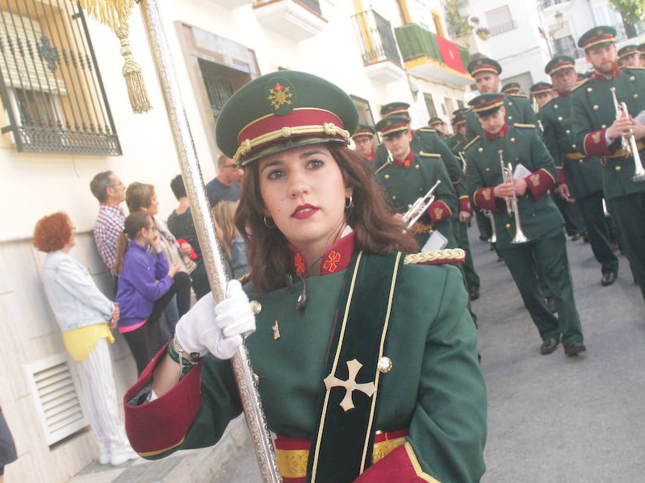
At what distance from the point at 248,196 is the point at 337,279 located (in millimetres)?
425

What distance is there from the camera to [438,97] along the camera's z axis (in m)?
28.2

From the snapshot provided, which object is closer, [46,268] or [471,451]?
[471,451]

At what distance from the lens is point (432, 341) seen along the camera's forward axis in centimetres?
205

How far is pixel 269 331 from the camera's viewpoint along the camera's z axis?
2.26 meters

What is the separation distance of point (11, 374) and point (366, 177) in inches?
164

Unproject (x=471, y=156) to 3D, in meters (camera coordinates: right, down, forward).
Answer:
(1.26, -0.72, 6.89)

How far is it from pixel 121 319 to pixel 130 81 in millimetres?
4583

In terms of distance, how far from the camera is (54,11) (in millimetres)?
7443

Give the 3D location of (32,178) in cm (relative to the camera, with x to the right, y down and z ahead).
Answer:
(-234, -51, 657)

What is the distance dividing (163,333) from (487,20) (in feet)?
153

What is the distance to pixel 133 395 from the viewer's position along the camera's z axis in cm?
225

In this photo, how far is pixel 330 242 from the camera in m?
2.38

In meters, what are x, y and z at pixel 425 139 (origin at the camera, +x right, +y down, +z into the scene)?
(1.11, -1.11, 8.81)

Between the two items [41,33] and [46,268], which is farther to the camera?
[41,33]

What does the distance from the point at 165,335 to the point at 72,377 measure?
2.84ft

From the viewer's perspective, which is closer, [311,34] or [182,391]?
[182,391]

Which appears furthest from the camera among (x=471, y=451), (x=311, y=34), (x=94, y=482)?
(x=311, y=34)

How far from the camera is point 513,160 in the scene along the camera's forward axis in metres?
6.62

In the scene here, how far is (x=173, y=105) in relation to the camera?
2.05m

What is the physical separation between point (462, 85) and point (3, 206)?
92.6 ft

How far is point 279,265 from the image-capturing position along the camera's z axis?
2394mm

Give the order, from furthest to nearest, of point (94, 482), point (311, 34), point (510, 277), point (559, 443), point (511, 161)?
point (311, 34), point (510, 277), point (511, 161), point (94, 482), point (559, 443)
